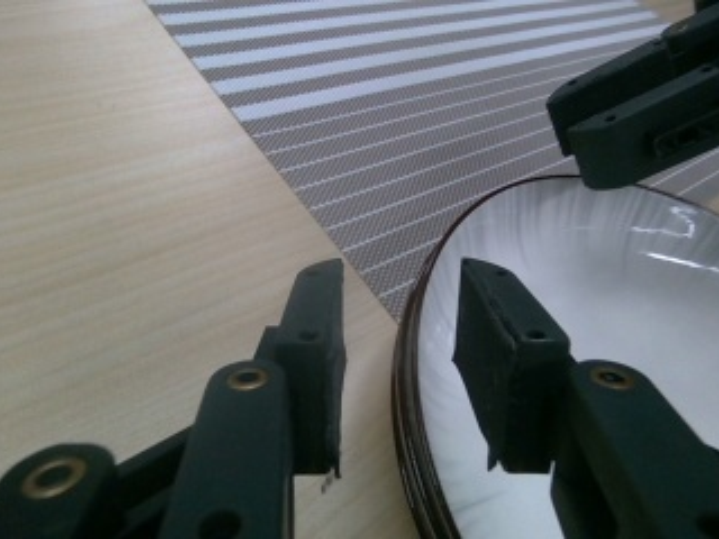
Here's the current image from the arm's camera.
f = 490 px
straight-line distance the surface at (612,333) to the surface at (14,239): 9.1 inches.
closer: the surface at (612,333) or the surface at (542,367): The surface at (542,367).
the plate at (666,326) depth: 7.9 inches.
farther object (the surface at (376,320) | the surface at (299,481)): The surface at (376,320).
closer to viewer the surface at (439,183) vs the surface at (652,331): The surface at (652,331).
the surface at (14,239) depth from viewpoint: 6.8 inches.
the surface at (299,481)–the plate at (666,326) distance: 6.3 inches.
